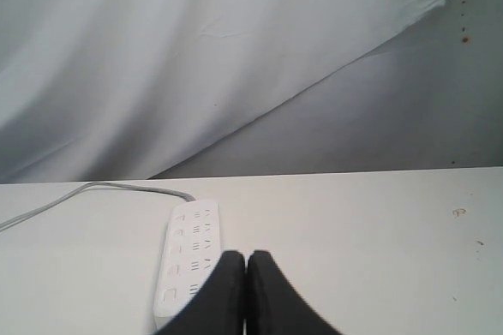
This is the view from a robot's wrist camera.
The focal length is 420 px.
how far from the power strip at pixel column 188, row 254 are the gripper tips right now
In cm, please. Write numbers in words.
=> forty centimetres
